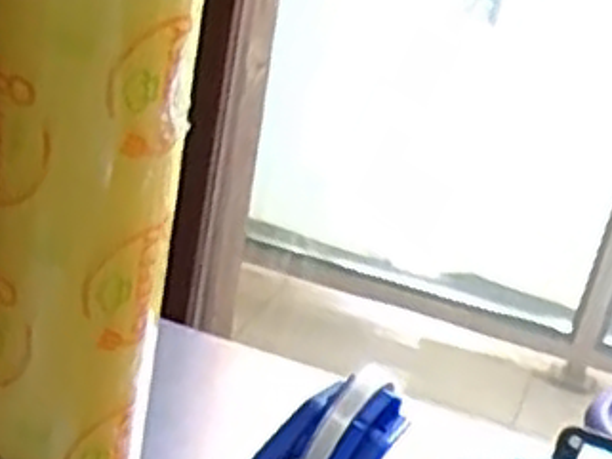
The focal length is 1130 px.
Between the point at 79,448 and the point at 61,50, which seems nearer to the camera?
the point at 61,50

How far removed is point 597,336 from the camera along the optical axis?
245.5cm

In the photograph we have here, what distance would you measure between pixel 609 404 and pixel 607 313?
190.8 cm

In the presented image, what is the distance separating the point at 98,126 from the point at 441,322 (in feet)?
6.911

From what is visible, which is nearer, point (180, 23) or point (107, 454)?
point (180, 23)

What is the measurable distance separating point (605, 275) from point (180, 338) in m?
1.741

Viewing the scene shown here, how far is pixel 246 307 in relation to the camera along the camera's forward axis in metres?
2.484

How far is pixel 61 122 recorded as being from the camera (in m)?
0.543

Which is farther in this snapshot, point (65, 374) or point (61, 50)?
point (65, 374)

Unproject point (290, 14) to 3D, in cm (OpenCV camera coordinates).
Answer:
(-3.5, -43.5, 236.5)

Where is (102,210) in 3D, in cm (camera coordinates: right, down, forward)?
(-10.4, -1.0, 57.2)

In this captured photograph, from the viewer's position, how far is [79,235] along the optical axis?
57.5cm

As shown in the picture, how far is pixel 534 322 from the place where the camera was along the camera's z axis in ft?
8.259

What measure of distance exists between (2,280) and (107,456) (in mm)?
118

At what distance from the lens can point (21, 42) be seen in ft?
1.738

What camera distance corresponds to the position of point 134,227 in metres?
0.576

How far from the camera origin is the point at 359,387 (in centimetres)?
58.7

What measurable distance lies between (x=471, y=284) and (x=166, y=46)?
2.125 m

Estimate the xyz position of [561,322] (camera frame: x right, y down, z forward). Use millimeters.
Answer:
(538, 202, 2493)

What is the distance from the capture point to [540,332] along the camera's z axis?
8.276 feet

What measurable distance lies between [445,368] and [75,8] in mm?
2106
